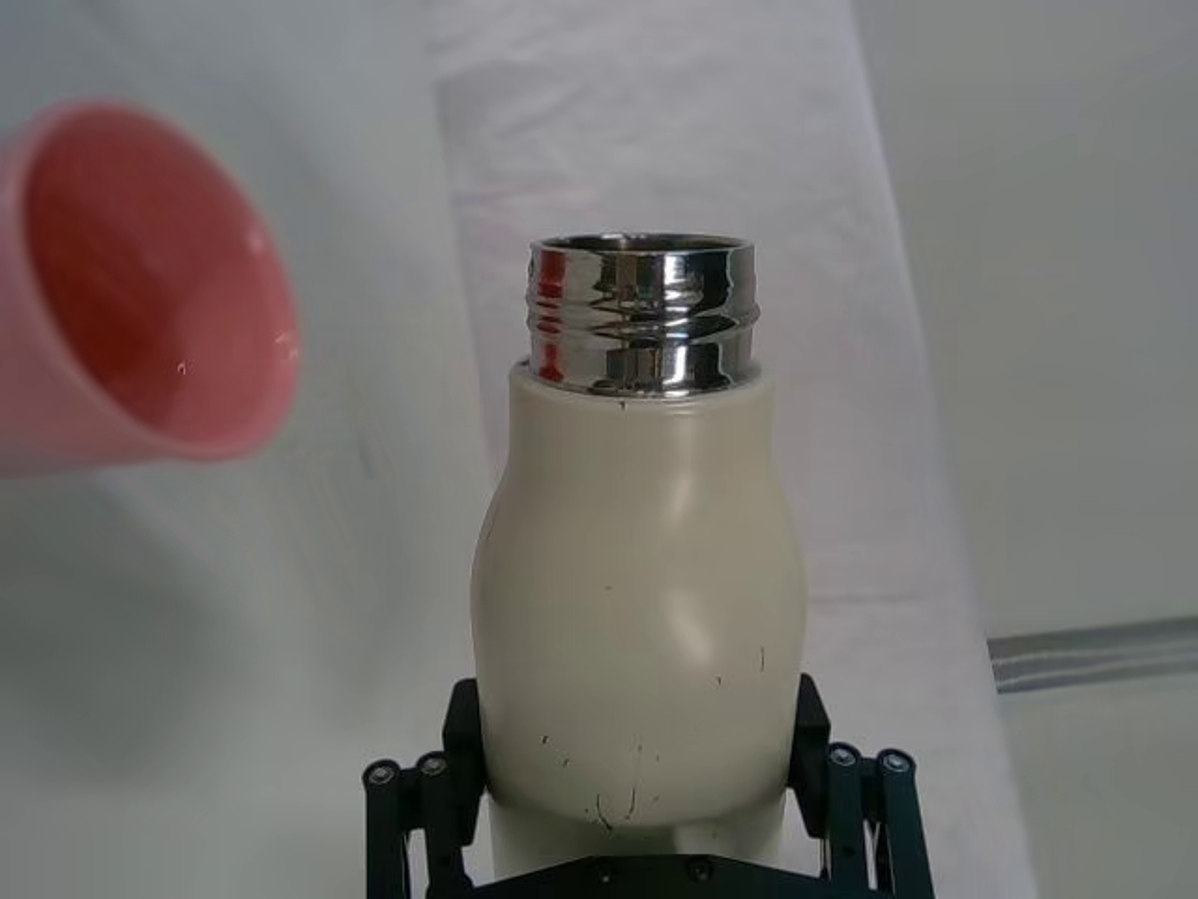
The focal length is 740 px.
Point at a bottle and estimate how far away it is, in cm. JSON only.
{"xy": [639, 598], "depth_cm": 12.9}
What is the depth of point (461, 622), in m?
0.42
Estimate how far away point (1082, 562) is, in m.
0.70
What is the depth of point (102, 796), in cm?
19.3
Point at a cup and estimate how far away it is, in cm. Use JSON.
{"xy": [152, 345], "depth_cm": 17.4}
